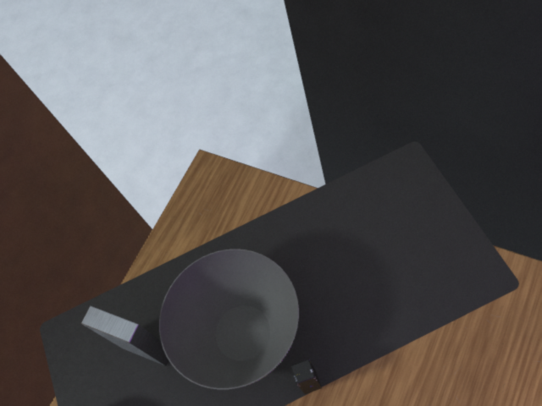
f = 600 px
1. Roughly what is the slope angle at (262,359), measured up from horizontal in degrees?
50
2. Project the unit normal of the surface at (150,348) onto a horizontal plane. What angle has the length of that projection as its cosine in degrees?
0
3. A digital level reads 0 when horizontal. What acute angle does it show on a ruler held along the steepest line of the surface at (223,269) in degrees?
61
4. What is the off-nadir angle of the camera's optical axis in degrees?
29
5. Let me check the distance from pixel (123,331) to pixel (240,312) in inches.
6
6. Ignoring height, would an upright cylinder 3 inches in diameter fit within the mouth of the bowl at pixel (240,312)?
yes
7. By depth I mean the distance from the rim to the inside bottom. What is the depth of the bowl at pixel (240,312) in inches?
3
